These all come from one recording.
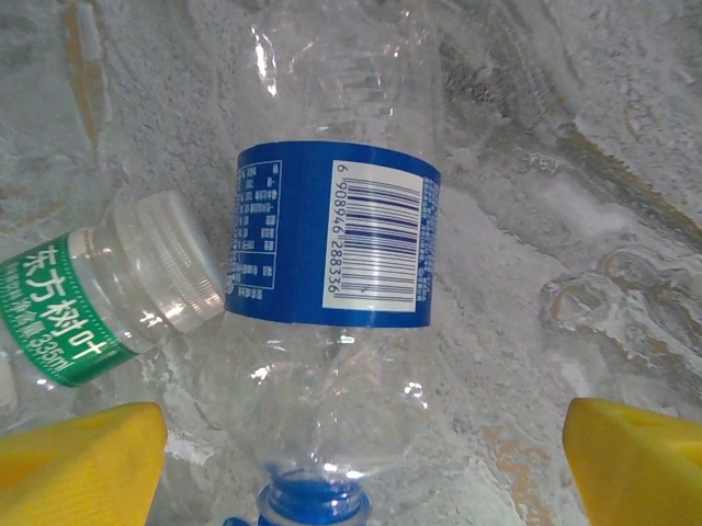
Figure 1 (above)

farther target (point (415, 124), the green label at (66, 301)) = Point (415, 124).
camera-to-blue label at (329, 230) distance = 0.10 metres.
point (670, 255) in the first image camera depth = 0.17 metres.
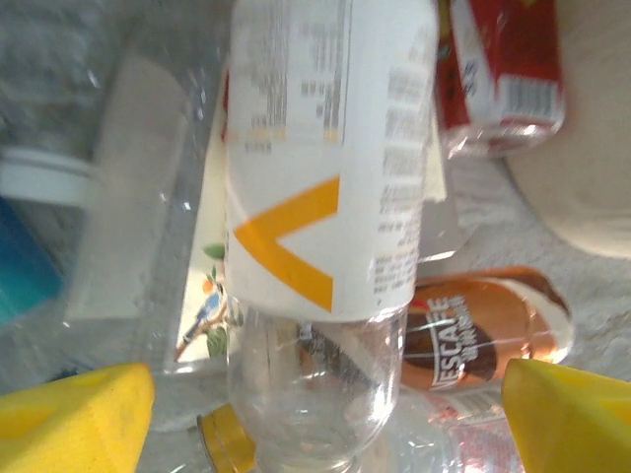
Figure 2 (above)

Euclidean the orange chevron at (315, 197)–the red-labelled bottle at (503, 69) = 0.13 metres.
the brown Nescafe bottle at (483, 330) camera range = 0.18 metres.
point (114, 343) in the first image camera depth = 0.11 metres.
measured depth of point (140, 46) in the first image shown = 0.15 metres.
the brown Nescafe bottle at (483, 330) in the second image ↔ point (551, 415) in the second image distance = 0.11 metres.
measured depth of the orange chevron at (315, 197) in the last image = 0.11 metres.
